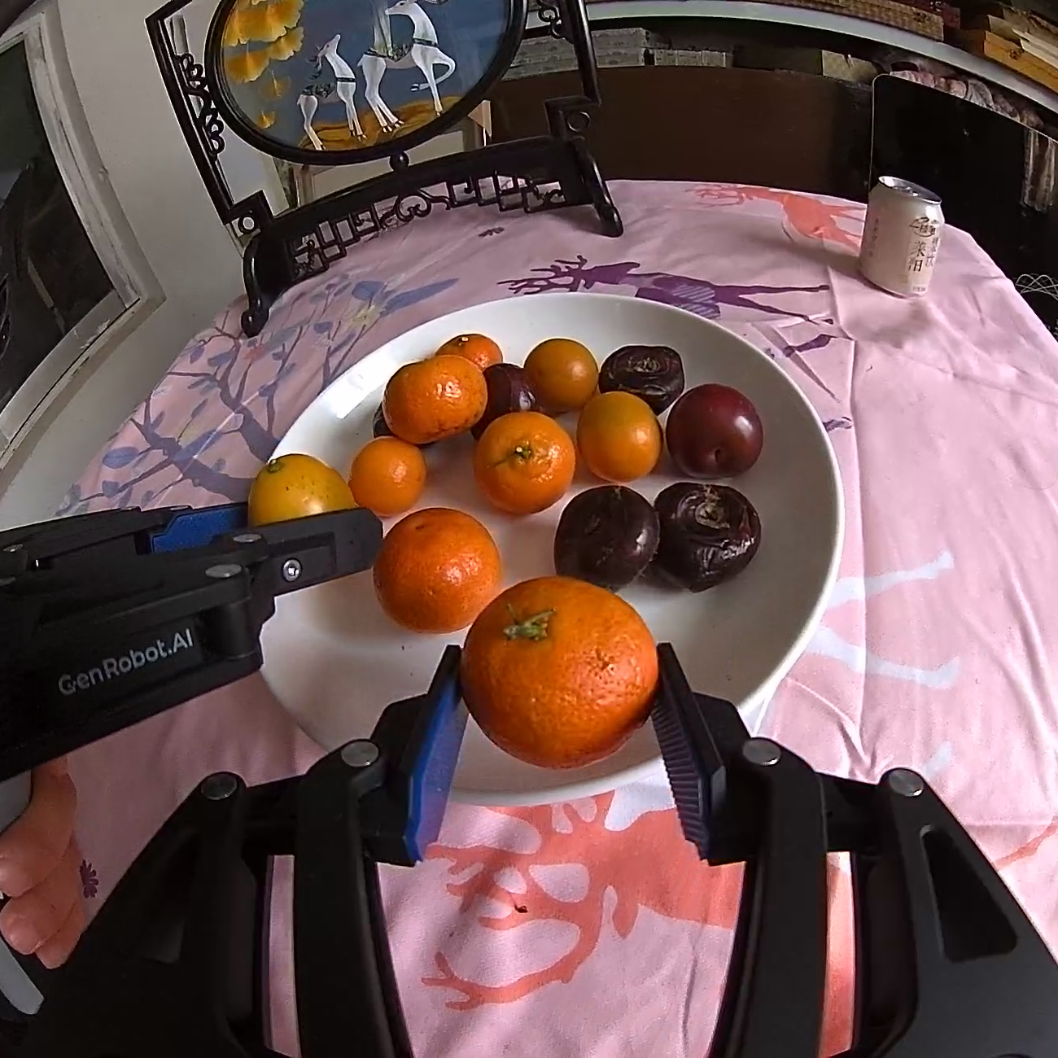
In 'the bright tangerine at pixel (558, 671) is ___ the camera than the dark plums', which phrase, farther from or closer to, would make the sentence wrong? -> farther from
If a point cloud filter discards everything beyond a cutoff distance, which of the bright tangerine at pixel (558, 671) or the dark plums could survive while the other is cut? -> the bright tangerine
